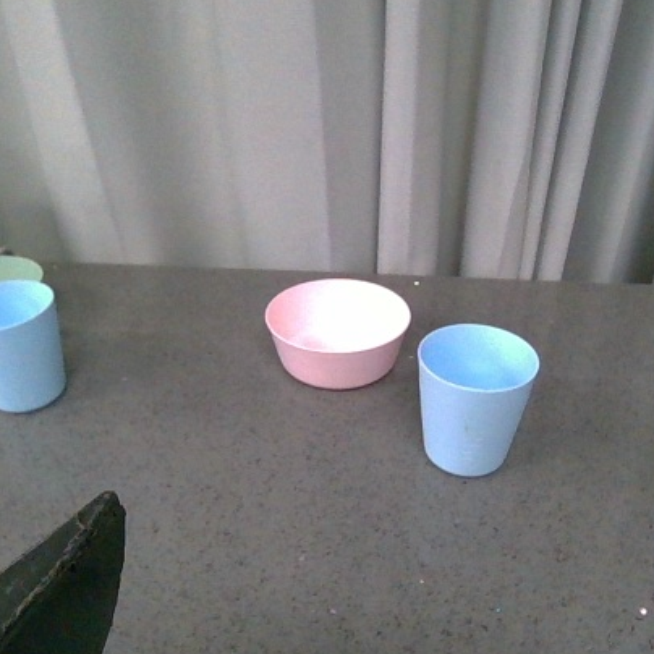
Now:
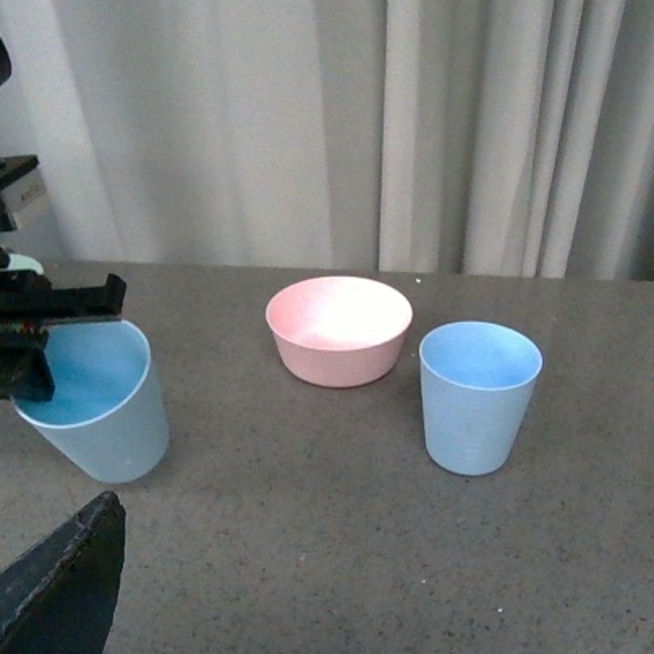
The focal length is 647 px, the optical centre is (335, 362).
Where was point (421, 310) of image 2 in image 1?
[419, 312]
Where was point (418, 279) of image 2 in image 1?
[416, 281]
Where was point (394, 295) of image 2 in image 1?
[392, 297]
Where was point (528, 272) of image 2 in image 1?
[525, 275]
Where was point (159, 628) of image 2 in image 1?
[159, 628]
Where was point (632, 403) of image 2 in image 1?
[628, 405]
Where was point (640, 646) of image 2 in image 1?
[636, 645]
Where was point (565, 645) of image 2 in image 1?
[562, 644]
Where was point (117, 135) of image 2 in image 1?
[117, 138]
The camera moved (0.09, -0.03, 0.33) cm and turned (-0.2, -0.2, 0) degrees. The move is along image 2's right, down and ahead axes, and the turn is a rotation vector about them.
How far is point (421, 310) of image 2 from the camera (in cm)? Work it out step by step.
In image 1: (419, 312)
Lens distortion: small
Without the rotation = (419, 312) rotated by (0.2, 0.2, 0) degrees = (421, 310)
Parallax in x = 421 − 421 = 0 px, too small to triangulate
Depth ≈ 63.3 cm
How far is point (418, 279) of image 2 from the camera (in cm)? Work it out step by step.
In image 1: (416, 281)
Lens distortion: small
Without the rotation = (416, 281) rotated by (0.2, 0.2, 0) degrees = (418, 279)
Parallax in x = 418 − 418 = 0 px, too small to triangulate
Depth ≈ 69.1 cm
